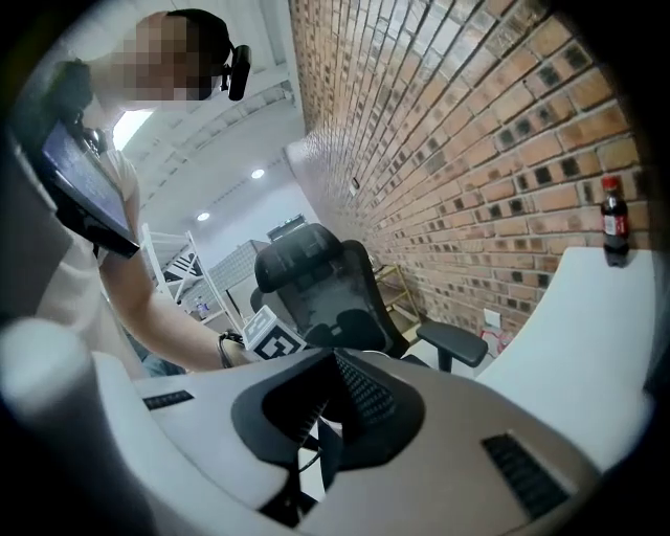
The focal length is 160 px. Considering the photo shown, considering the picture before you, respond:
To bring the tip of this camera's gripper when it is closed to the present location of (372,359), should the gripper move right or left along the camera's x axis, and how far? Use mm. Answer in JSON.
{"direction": "right", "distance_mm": 31}

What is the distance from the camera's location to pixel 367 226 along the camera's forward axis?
1552mm

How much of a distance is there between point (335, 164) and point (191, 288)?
2045 mm

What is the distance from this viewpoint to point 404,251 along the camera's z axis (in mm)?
1095

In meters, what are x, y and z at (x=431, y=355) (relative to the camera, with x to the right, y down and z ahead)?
(0.704, 0.641, 0.922)

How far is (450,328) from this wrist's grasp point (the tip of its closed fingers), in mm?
470

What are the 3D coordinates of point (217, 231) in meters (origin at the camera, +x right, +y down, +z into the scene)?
(-3.338, -0.968, 3.920)

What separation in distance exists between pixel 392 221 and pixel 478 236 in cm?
63.8

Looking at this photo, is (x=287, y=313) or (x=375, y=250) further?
(x=375, y=250)

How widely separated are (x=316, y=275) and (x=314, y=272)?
0.048ft

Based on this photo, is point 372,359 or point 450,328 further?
point 450,328

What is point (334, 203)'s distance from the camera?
235.3cm

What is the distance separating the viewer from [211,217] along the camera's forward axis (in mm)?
3879

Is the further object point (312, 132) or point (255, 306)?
point (312, 132)

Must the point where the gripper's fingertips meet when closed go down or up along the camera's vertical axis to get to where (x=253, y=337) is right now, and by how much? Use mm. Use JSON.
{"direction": "down", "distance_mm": 51}

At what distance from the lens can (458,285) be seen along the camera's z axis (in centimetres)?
68.8

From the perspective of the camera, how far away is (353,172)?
1.163m

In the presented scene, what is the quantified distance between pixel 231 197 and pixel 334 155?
4.140 m

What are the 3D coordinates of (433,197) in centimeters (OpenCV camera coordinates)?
(43.5, -29.2, 57.9)

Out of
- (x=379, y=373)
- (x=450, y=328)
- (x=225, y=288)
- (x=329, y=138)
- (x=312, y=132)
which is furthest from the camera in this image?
(x=225, y=288)

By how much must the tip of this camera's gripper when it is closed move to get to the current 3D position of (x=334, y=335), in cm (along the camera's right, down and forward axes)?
(1.4, 22.3, 48.2)

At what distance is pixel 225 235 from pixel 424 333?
16.423 feet

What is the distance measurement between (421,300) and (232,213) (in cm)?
494.8

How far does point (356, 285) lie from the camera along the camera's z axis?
0.602 metres

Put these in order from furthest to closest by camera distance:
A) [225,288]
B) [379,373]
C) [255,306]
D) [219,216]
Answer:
[219,216] > [225,288] > [255,306] > [379,373]

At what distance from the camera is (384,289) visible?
1.465 meters

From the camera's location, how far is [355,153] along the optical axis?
95.4cm
